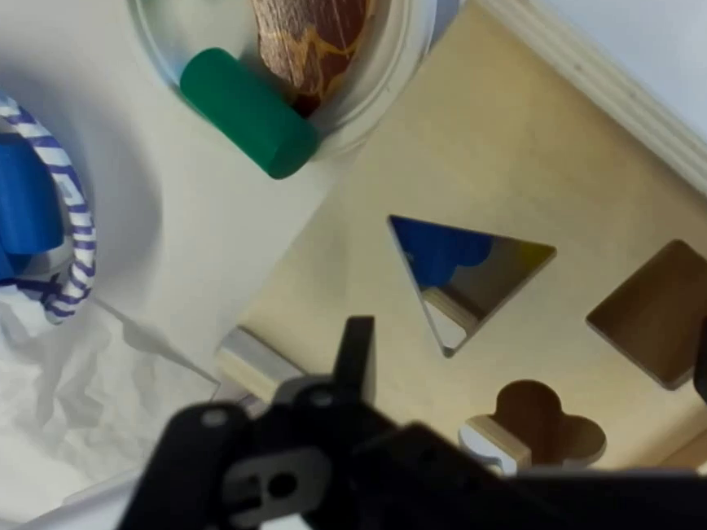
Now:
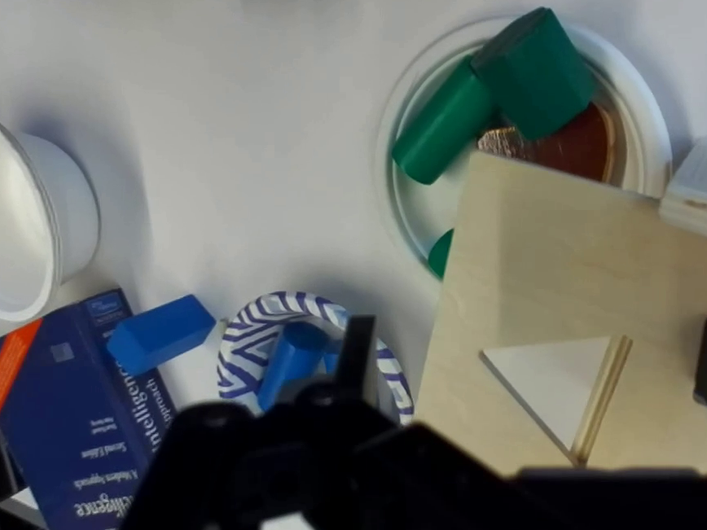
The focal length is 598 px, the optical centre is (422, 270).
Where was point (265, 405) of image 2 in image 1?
out of view
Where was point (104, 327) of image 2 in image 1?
out of view
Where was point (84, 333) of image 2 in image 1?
out of view
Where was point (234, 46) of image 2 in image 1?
out of view
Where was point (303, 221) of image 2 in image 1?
out of view
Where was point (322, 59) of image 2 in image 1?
out of view
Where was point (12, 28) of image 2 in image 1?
out of view
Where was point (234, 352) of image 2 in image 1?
out of view
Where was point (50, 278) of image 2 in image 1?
out of view
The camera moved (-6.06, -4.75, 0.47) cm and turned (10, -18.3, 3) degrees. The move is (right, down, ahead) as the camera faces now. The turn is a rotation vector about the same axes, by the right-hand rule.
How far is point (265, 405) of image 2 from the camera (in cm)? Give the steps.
Same point in image 1: out of view, so can't triangulate
Estimated depth ≈ 39.4 cm
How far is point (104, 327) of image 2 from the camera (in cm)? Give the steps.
Same point in image 1: out of view, so can't triangulate
Estimated depth ≈ 46.0 cm
